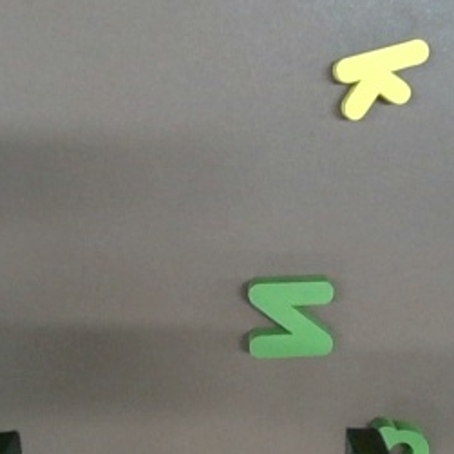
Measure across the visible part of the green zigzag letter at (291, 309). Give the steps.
True size ≈ 3.1 cm
Opposite edges: (291, 277), (291, 357)
Size in pixels = 357 - 277 = 80 px
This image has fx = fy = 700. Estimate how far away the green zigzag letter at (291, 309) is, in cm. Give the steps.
Distance = focal length × true size / size in pixels = 700 × 3.1 / 80 = 27.1 cm
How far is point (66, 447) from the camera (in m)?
0.27
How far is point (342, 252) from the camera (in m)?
0.27
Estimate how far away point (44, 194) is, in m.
0.25
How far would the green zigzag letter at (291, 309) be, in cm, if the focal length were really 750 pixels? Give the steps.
Distance = focal length × true size / size in pixels = 750 × 3.1 / 80 = 29.1 cm
